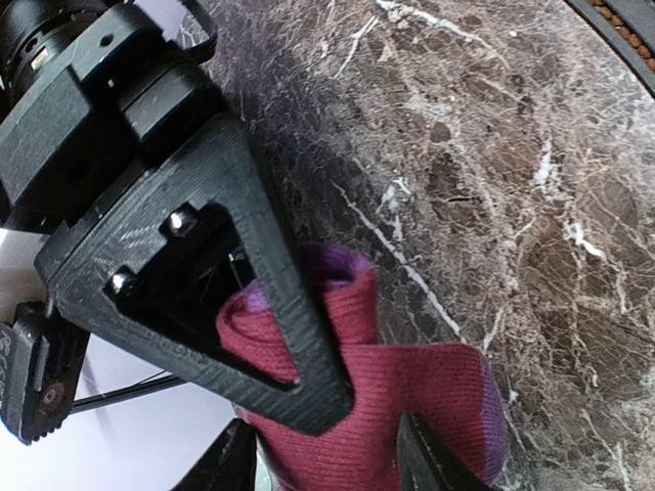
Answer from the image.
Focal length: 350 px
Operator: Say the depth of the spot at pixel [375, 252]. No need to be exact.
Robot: The spot at pixel [375, 252] sits about 29 cm away.
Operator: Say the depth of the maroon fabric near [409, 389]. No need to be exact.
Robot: The maroon fabric near [409, 389] sits about 9 cm away.
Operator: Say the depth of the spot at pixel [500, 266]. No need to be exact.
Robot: The spot at pixel [500, 266] sits about 21 cm away.
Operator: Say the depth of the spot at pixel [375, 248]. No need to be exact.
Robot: The spot at pixel [375, 248] sits about 29 cm away.
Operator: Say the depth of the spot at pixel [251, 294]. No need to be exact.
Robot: The spot at pixel [251, 294] sits about 9 cm away.
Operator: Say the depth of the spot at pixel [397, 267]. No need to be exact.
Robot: The spot at pixel [397, 267] sits about 28 cm away.
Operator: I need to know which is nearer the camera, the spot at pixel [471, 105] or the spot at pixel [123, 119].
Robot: The closer one is the spot at pixel [123, 119].
